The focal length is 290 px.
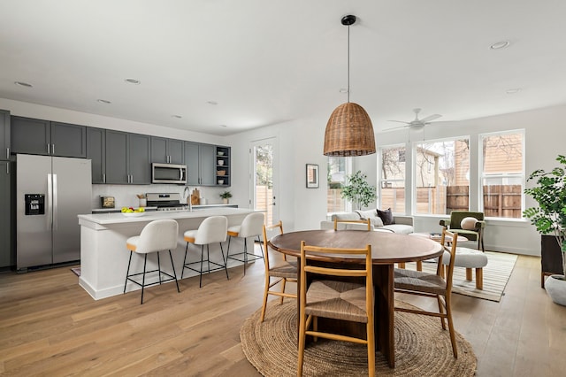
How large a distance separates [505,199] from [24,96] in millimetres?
8491

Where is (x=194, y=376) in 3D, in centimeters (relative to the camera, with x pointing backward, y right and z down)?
(-185, -57, 121)

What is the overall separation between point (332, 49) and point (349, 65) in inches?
18.5

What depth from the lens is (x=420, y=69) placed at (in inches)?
134

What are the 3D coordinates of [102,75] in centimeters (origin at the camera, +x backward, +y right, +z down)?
(-354, -222, -138)

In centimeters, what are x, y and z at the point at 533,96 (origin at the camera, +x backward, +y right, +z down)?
(-443, 385, -140)

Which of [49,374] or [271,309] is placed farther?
[271,309]

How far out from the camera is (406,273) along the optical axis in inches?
95.3

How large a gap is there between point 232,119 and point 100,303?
3.81m

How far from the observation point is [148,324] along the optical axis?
2564 mm

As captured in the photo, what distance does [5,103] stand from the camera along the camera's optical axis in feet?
14.6

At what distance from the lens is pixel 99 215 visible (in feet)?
11.9

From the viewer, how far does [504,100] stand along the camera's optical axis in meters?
4.61

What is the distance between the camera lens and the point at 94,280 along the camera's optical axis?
324cm

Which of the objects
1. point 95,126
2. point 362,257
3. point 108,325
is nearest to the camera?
point 362,257

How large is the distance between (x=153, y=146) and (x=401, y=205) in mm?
5813

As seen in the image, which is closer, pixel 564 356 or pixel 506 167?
pixel 564 356

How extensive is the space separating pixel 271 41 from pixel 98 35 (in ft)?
5.22

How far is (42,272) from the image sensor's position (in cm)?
426

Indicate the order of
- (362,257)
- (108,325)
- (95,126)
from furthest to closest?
(95,126)
(108,325)
(362,257)

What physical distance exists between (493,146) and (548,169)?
98 centimetres

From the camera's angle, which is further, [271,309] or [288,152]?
[288,152]

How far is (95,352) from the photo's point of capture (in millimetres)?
2125
